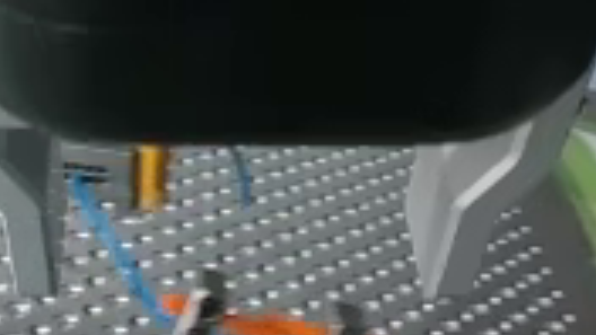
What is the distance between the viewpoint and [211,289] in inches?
6.65

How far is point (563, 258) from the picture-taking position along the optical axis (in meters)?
0.59

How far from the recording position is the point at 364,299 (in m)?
0.49

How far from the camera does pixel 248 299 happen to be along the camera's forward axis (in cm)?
46.0

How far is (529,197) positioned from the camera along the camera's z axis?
64.9 centimetres

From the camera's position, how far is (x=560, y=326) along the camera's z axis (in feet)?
1.74

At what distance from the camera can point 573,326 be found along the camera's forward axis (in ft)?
1.76

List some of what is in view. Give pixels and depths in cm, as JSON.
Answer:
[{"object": "clip", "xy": [259, 326], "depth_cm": 17.7}]
